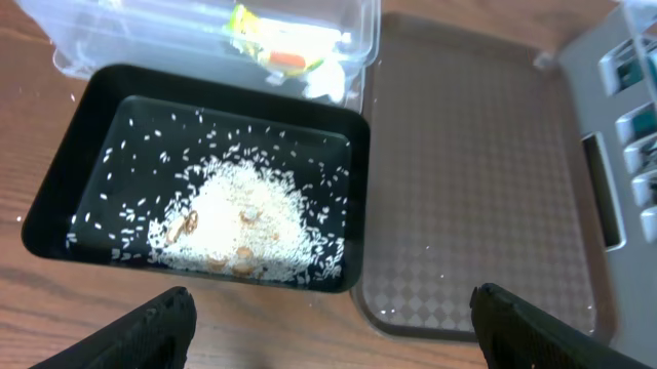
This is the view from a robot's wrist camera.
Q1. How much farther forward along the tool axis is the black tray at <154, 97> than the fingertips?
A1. Roughly 282 mm

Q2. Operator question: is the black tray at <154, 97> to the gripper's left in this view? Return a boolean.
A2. True

